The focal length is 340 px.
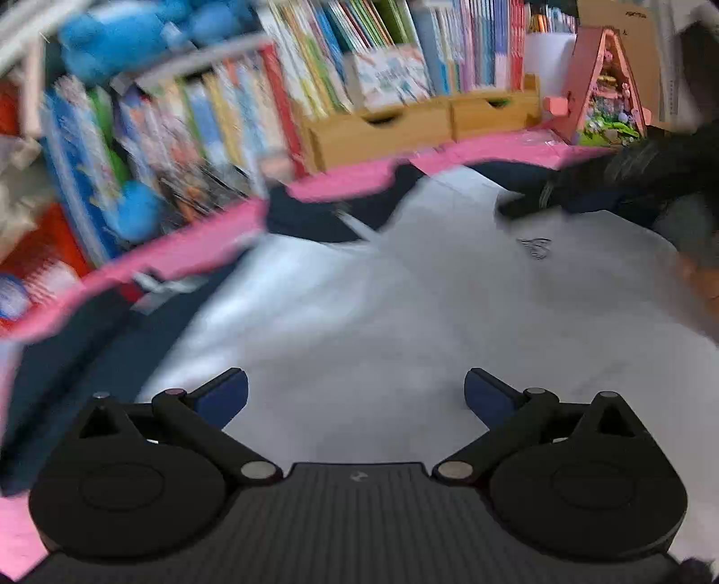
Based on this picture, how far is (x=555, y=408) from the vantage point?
8.1 cm

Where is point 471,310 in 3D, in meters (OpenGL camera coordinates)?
(0.069, -0.009, -0.200)

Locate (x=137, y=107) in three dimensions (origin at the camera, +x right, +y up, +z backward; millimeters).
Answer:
(-301, 253, -330)

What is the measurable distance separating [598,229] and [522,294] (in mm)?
134

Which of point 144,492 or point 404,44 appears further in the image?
point 404,44

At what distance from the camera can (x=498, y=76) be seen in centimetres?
52.4

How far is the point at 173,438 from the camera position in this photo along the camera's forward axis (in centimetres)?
7.5

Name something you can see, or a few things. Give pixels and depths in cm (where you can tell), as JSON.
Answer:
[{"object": "blue plush toy", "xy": [117, 40]}, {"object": "small dark logo", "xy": [534, 247], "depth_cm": 24.0}, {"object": "pink table cover", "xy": [188, 251], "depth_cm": 36.3}, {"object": "pink toy house", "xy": [606, 90], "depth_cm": 37.6}]

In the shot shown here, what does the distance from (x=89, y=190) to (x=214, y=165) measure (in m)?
0.190

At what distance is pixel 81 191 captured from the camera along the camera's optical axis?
0.319 metres

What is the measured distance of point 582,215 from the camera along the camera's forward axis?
0.270 meters

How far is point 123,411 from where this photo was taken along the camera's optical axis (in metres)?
0.074

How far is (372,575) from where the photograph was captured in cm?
3.7

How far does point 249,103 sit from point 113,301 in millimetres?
326

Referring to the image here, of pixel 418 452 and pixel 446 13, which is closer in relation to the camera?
pixel 418 452

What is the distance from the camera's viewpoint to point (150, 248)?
388mm

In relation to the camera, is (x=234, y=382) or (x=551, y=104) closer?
(x=234, y=382)

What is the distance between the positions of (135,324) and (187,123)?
301 millimetres
